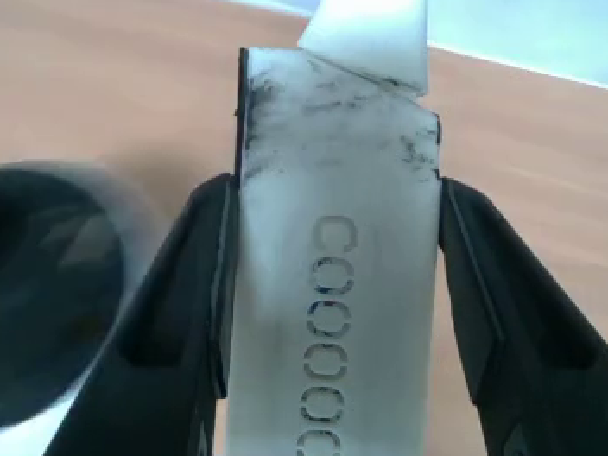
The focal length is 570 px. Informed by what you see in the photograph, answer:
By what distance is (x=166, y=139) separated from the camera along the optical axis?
0.612 meters

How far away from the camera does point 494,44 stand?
24.54 inches

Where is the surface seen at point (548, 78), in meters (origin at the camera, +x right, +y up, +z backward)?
(0.274, 0.168, -0.627)

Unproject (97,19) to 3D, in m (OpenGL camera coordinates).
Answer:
(-0.274, 0.277, -0.731)

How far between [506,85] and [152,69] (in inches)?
16.44

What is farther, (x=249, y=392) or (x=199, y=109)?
(x=199, y=109)

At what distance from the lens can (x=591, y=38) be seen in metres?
0.580

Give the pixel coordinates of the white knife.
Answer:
[334, 282]

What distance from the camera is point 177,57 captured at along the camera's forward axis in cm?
69.5

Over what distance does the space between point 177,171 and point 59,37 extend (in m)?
0.298

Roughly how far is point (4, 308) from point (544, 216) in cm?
48.6

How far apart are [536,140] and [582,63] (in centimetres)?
9.8

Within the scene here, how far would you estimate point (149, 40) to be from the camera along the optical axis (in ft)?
2.327

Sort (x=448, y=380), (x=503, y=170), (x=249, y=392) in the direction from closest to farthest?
(x=249, y=392)
(x=448, y=380)
(x=503, y=170)

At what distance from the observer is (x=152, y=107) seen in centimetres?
64.1

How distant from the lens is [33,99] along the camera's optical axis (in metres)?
0.645

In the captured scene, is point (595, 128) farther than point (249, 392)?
Yes

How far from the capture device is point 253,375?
11.9 centimetres
